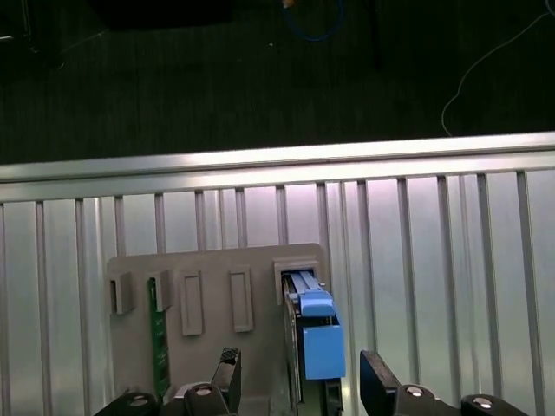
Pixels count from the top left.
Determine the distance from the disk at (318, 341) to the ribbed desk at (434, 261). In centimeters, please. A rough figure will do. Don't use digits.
twenty-one centimetres
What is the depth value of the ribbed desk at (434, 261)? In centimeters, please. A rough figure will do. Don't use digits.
thirty-three centimetres
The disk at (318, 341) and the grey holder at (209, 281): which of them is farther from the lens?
the grey holder
